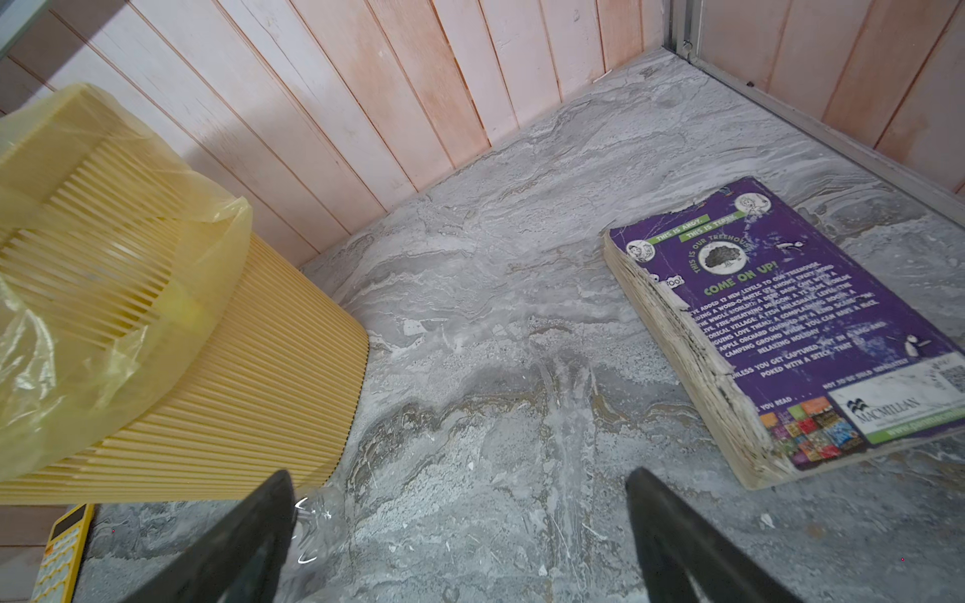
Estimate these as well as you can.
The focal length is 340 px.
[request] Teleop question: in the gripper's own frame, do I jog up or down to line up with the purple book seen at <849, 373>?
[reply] Go down.
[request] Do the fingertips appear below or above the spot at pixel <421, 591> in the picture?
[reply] The fingertips appear above the spot at pixel <421, 591> in the picture.
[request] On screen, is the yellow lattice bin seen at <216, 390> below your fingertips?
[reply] No.
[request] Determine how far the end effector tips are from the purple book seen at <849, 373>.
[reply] Estimated at 252mm.
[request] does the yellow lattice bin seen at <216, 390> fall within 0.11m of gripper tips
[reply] no
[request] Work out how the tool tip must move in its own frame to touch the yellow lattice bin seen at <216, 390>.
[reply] Go 173mm left, 81mm down and 130mm forward.
